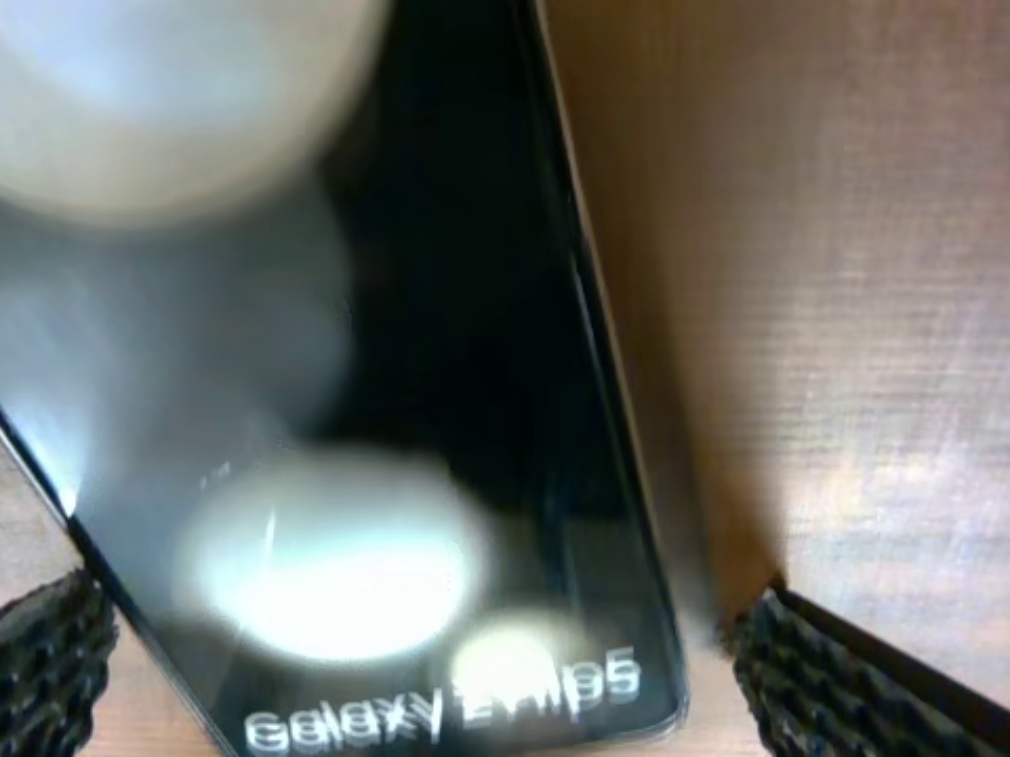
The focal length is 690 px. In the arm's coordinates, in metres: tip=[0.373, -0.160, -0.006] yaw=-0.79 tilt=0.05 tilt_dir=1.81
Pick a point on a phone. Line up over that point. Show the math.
Phone: at (293, 379)
Spot straight below the gripper: (433, 621)
Offset right in the picture ≈ -0.016 m
Offset up in the picture ≈ 0.038 m
Picture right, in the arm's axes = (cos(yaw), sin(yaw)) = (cos(-0.79), sin(-0.79)) = (0.704, -0.710)
Picture up, in the arm's axes = (-sin(yaw), cos(yaw)) = (0.710, 0.704)
Move = offset right · picture right + offset up · picture up = -0.016 · (0.704, -0.710) + 0.038 · (0.710, 0.704) = (0.016, 0.038) m
New position = tip + move = (0.373, -0.160) + (0.016, 0.038) = (0.389, -0.122) m
Distance to move = √(0.016² + 0.038²) = 0.041 m
Lined up before the move (within 0.02 m)? 0.041 ≥ 0.02, so no
